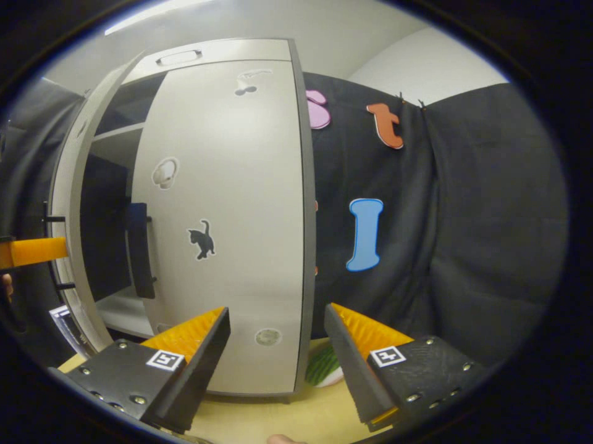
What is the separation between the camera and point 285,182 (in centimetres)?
25.8

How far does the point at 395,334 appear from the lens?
92 mm

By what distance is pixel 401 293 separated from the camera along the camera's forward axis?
0.764m

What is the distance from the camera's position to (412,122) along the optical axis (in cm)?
76.1

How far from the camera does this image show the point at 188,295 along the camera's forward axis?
230mm

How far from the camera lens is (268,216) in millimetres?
253

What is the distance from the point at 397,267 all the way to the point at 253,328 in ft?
2.267

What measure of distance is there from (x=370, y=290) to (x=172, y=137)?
33.43 inches

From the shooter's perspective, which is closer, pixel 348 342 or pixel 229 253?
pixel 348 342

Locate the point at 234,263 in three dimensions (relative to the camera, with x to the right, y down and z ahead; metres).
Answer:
(-0.080, 0.062, 0.244)

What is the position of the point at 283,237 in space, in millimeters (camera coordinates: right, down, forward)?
(-17, 23, 257)

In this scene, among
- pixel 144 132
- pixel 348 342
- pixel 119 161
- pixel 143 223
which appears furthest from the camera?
pixel 119 161

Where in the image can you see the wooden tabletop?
(273,419)

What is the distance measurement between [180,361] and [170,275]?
207 mm

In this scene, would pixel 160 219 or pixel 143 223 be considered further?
pixel 160 219

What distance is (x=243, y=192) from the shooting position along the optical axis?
246 mm

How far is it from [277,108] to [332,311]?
30.6 centimetres

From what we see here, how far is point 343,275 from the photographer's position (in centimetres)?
71.7
